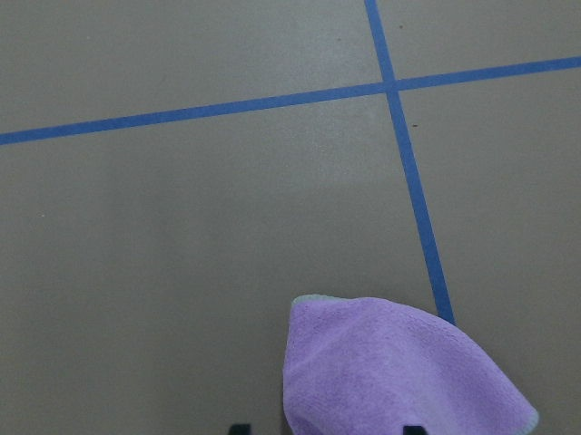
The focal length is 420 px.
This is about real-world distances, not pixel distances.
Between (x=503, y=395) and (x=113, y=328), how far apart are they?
24.9 centimetres

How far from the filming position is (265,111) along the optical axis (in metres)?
0.335

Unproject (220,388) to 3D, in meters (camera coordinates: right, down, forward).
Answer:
(-0.047, 0.112, 0.273)

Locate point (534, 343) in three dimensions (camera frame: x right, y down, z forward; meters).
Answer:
(0.161, 0.084, 0.277)

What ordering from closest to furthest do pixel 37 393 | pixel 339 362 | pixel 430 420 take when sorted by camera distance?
pixel 430 420 → pixel 339 362 → pixel 37 393

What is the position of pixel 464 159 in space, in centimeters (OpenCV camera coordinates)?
(13.1, -4.3, 31.8)

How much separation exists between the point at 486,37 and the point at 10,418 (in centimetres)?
45.4

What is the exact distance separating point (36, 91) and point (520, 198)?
1.281 ft

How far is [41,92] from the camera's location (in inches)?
13.57

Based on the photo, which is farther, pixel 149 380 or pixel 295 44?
pixel 295 44

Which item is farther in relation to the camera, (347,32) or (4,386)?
(347,32)

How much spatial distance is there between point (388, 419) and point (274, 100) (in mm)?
241

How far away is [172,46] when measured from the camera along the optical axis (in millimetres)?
355

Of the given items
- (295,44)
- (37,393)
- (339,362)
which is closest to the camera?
(339,362)

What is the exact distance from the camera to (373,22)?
35.9 centimetres

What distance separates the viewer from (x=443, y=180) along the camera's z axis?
313 millimetres

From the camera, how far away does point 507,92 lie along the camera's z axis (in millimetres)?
335

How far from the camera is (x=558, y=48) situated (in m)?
0.347

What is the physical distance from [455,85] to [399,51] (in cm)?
5.4

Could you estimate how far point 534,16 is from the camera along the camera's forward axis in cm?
35.7

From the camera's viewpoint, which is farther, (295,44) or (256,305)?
(295,44)

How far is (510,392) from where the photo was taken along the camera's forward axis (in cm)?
24.1
